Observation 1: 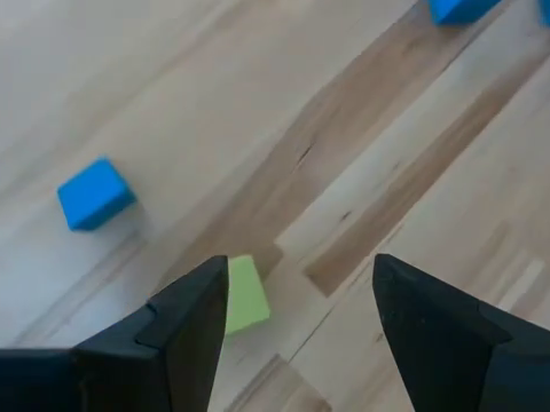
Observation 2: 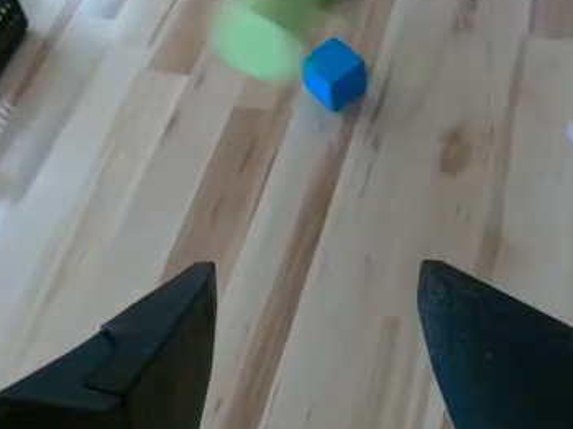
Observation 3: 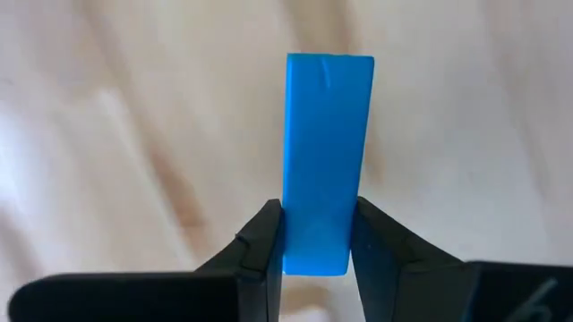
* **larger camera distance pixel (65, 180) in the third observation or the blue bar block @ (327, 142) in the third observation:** Pixel (65, 180) in the third observation
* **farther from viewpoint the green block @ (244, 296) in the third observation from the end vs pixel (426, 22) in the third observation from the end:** Pixel (426, 22) in the third observation from the end
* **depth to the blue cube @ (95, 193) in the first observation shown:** 173 millimeters
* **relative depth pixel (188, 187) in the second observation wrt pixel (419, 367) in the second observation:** 73 millimeters
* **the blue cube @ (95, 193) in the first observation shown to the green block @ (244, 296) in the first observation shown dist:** 86 millimeters
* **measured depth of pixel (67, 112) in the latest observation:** 154 millimeters
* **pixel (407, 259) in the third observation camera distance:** 63 millimeters
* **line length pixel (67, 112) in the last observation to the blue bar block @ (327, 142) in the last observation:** 148 millimeters
